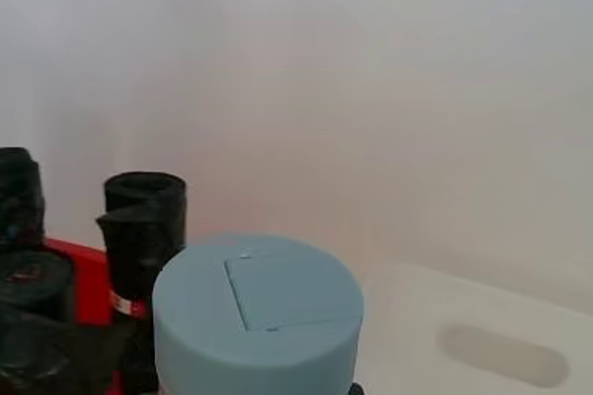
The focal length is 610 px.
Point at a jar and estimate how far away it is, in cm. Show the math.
Pixel: (259, 313)
Edges: (161, 389), (350, 381)
Size in pixels = sqrt((350 - 161)^2 + (389 - 381)^2) = 189 px
Actual size ≈ 4.0 cm
Distance from the camera = focal length * actual size / size in pixels = 610 * 4.0 / 189 = 12.9 cm
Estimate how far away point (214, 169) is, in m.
0.498
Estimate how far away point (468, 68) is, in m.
0.389
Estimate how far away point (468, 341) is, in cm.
39.2
